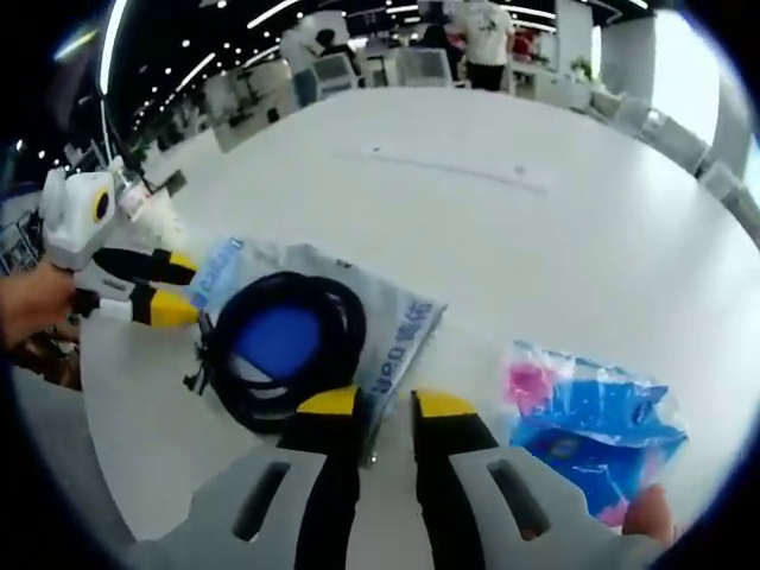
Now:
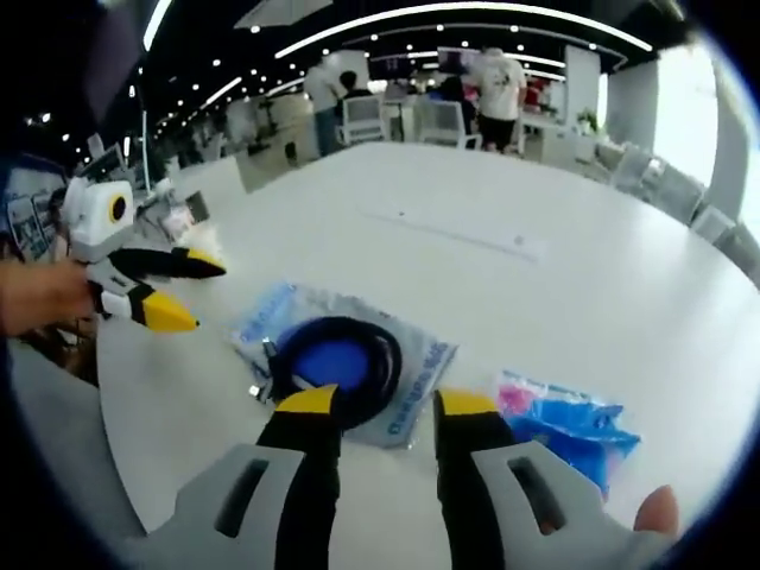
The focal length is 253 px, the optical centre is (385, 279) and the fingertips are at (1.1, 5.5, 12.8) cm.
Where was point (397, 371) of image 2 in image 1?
[360, 341]
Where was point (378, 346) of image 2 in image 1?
[330, 306]
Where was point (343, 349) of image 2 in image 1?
[292, 316]
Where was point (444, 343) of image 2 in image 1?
[427, 302]
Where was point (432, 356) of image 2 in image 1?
[410, 322]
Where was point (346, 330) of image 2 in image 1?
[293, 290]
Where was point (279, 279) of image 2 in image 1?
[229, 236]
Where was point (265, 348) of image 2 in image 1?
[199, 323]
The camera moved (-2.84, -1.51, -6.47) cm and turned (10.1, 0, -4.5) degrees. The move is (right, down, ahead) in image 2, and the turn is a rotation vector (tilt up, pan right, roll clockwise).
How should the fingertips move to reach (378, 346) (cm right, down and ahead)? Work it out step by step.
In image 1: (330, 306)
Lens distortion: small
With the camera's turn undone = (330, 306) rotated by (-10.1, 0, 4.5) degrees = (324, 348)
Shift in x = 324 - 378 = -54 px
Pixels from centre = 324 - 385 = -61 px
Depth = (focal length * move right - pixels from centre * move ahead) / shift = (253 * (-2.84) - (-61) * (-6.47)) / (-54) = (-718.52 - 394.67) / (-54) = -1113.19 / (-54) = 20.6 cm
Right of the camera = (x - centre x) * depth / focal length = (378 - 385) * 20.6 / 253 = -0.6 cm
Down from the camera = (y - centre y) * depth / focal length = (346 - 279) * 20.6 / 253 = 5.5 cm
Offset = (right, down, depth) - fingertips = (-0.6, 5.5, 20.6) - (1.1, 5.5, 12.8) = (-1.7, 0.0, 7.8) cm
Would closing now pinch that exact spot? no
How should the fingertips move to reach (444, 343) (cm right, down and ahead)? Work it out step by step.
In image 1: (427, 302)
Lens distortion: too large to triangulate
Estimated depth: about 21.0 cm
Right of the camera: about 5.1 cm
Down from the camera: about 5.6 cm
Offset = (right, down, depth) - fingertips = (5.1, 5.6, 21.0) - (1.1, 5.5, 12.8) = (4.0, 0.1, 8.2) cm
Would closing now pinch that exact spot? no
